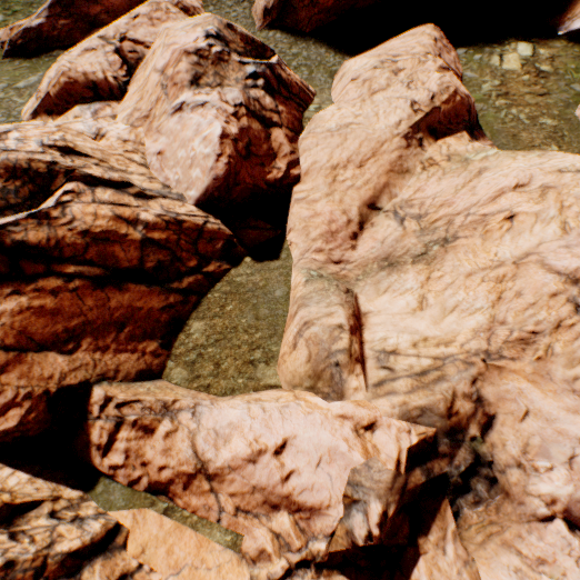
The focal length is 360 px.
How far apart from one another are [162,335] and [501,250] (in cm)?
1601

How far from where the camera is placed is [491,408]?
1344cm

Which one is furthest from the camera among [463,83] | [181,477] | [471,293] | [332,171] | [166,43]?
[463,83]

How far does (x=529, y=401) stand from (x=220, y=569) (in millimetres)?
13044

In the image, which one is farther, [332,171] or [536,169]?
[332,171]

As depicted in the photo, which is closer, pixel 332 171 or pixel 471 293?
pixel 471 293

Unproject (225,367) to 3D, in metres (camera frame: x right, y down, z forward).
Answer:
(-3.02, 3.66, 16.99)

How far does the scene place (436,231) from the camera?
1752 centimetres

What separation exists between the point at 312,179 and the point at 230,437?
48.5 feet

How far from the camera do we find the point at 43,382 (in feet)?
47.1

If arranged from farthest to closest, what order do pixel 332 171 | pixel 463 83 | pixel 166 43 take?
pixel 463 83, pixel 166 43, pixel 332 171

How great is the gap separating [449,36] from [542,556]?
1478 inches

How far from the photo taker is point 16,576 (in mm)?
10717

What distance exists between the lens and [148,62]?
26.0 metres

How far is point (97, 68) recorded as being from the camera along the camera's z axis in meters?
26.1

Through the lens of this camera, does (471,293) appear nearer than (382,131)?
Yes

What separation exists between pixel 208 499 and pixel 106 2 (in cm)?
4107

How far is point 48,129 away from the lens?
773 inches

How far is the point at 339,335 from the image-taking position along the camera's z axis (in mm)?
14979

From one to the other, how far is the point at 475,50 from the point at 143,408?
36762mm

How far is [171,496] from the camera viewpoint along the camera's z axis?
14389mm

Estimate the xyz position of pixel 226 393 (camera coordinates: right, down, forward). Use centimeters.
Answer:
(-287, 476, 1642)

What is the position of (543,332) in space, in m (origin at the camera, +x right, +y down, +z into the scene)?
(10.01, 1.68, 13.52)
